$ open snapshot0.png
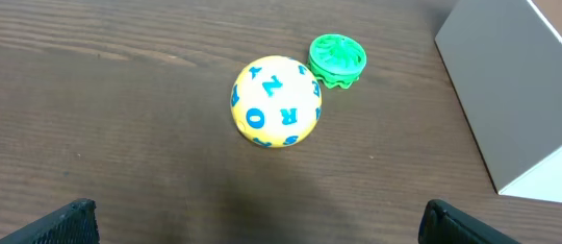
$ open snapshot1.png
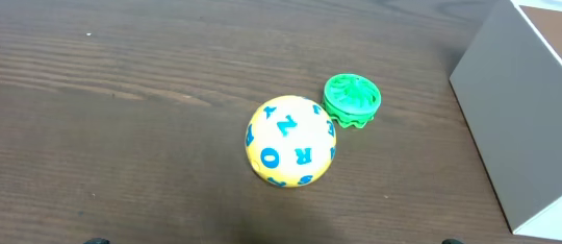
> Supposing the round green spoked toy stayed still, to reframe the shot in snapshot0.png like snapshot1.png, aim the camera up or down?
up
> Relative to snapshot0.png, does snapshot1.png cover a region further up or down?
up
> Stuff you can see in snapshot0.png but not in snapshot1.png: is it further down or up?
down
